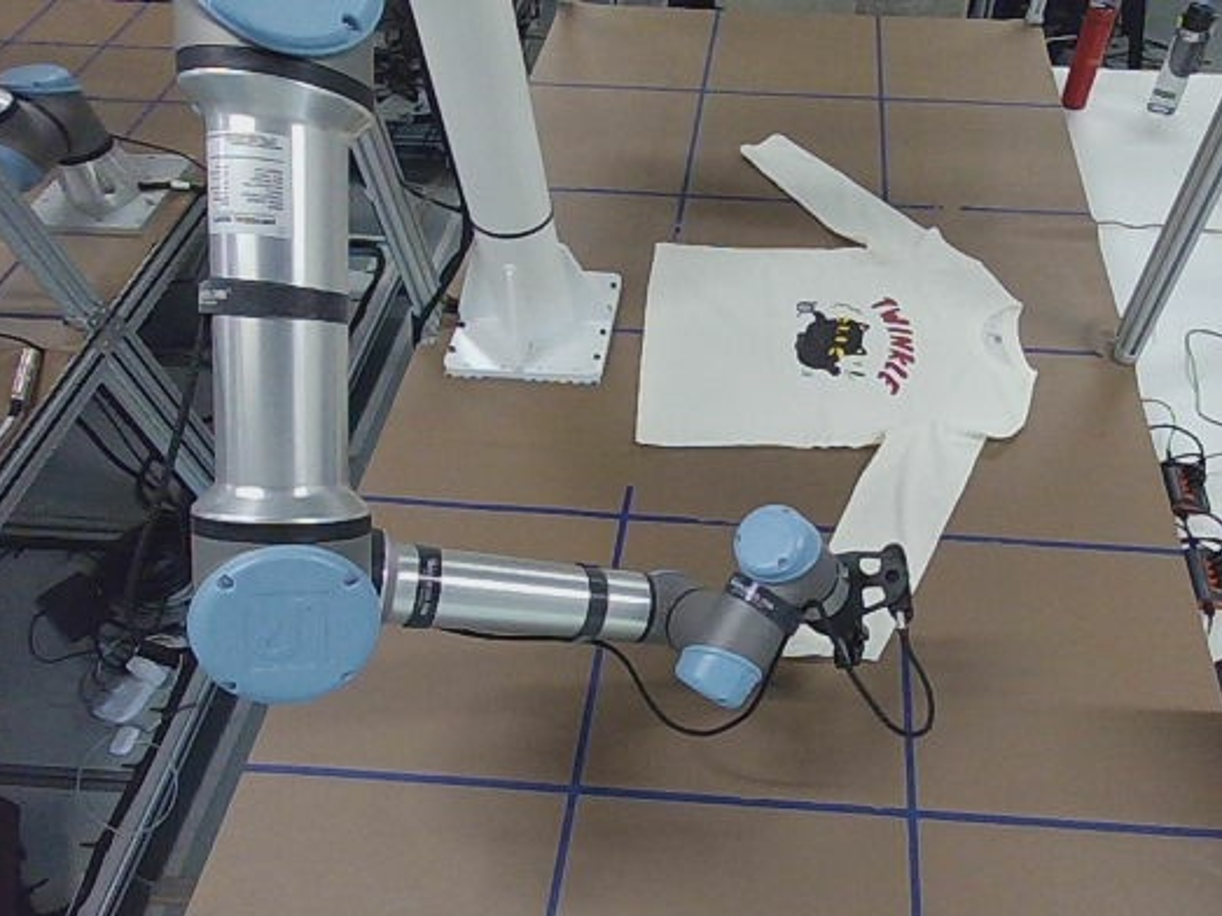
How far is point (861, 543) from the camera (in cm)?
122.5
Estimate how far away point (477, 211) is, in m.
1.247
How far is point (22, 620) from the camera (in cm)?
197.4
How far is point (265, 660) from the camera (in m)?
0.579
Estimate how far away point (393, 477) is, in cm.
129.1
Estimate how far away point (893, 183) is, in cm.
174.8
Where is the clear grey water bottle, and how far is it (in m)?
(1188, 45), 1.964 m
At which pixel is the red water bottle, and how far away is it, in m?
(1094, 38), 1.969 m
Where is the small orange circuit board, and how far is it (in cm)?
(1183, 477), 138.1 cm
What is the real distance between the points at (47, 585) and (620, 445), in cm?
162.6
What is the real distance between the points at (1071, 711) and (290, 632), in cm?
88.9
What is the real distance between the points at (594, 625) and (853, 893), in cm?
41.9
